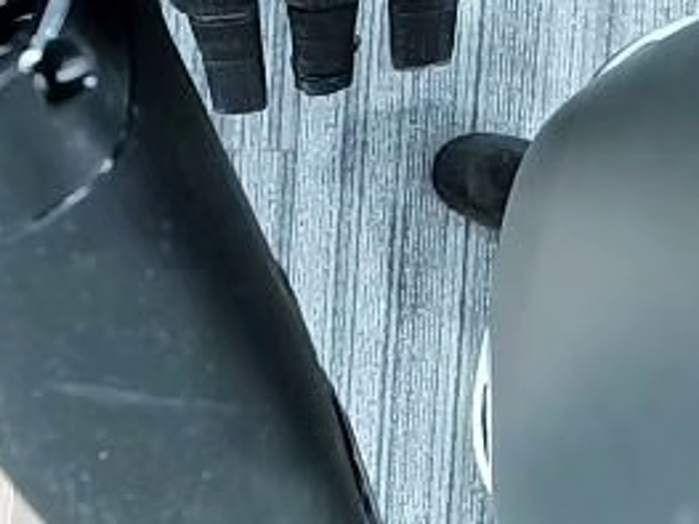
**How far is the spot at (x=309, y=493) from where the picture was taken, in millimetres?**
108mm.

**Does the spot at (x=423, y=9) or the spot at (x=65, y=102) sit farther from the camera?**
The spot at (x=423, y=9).

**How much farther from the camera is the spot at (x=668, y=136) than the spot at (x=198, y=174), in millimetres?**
44mm.

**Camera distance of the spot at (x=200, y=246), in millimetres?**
80mm.

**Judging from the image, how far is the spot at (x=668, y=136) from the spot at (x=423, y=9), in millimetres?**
39mm.

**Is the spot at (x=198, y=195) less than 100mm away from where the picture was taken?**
Yes.

